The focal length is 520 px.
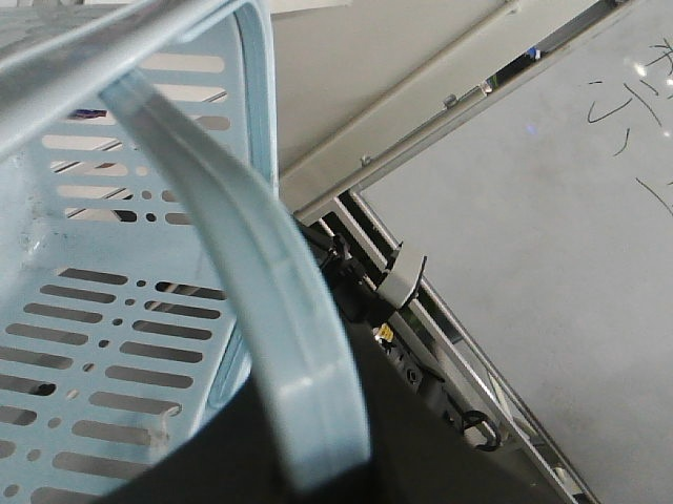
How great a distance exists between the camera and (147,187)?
329 millimetres

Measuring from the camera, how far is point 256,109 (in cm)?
29.3

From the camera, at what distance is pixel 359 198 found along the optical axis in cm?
103.3

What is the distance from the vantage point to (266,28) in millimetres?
264

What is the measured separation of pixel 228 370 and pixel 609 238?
0.859 m

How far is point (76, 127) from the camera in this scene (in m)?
0.307

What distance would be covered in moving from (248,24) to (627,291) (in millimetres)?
936

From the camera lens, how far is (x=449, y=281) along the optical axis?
1.038 m

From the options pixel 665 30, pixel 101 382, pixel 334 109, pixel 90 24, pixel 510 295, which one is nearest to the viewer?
pixel 90 24

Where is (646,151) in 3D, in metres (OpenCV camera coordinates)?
(0.541, -0.134, 0.883)

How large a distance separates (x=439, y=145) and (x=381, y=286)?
575 millimetres

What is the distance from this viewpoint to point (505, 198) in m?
0.960

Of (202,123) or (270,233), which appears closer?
(270,233)

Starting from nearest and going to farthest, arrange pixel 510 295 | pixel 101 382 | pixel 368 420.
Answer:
pixel 368 420 < pixel 101 382 < pixel 510 295

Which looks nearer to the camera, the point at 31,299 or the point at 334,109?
the point at 31,299

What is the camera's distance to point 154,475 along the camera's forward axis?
0.060 m

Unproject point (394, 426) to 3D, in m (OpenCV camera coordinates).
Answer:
(0.009, 0.027, 0.071)

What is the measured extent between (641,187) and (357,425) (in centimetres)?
99.5

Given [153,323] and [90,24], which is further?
[153,323]

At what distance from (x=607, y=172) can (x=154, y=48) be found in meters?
0.946

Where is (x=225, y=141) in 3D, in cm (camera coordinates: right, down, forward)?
(-6.0, -5.3, 30.6)

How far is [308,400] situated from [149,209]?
0.289 meters

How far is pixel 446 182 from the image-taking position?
0.979 meters
